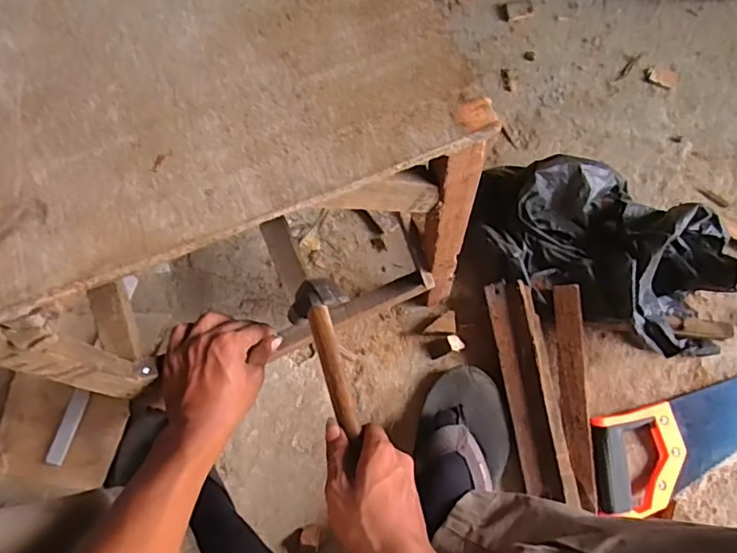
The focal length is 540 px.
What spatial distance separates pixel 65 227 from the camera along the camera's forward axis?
295 mm

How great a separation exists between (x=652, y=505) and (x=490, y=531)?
0.241 m

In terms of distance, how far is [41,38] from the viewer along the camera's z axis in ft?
1.121

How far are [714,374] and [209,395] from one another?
61.1 centimetres

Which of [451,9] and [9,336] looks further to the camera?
[451,9]

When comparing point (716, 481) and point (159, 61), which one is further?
point (716, 481)

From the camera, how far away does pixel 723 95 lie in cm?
79.6

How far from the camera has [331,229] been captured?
2.475 feet

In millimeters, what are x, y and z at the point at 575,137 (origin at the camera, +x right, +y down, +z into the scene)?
(307, -207, 782)

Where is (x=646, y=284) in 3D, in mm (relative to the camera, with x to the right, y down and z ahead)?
(335, 10, 629)

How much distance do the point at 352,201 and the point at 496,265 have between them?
36.5 centimetres

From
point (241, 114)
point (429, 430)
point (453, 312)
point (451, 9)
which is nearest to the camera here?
point (241, 114)

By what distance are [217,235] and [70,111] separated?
4.65 inches

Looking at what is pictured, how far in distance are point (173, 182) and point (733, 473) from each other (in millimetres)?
728

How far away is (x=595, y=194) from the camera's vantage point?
0.682 meters

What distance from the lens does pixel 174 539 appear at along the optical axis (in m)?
0.384

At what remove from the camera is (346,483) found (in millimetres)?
419

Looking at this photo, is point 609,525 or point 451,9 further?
point 451,9

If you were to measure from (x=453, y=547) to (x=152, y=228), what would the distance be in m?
0.405

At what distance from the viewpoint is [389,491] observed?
412mm

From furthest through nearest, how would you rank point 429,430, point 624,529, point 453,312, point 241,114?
point 453,312 → point 429,430 → point 624,529 → point 241,114

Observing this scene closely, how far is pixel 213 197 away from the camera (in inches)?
11.69

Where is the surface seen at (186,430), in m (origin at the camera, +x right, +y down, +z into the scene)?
(-0.148, 0.126, 0.450)
